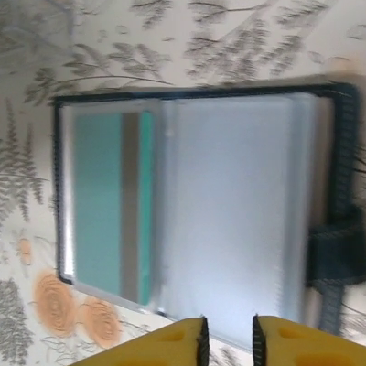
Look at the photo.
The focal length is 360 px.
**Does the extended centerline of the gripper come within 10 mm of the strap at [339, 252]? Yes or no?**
no

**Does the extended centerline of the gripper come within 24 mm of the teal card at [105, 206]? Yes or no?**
no

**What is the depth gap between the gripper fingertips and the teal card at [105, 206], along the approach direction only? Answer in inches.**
3.4 in

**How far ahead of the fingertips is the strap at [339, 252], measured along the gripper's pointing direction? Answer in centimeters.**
2.9 cm

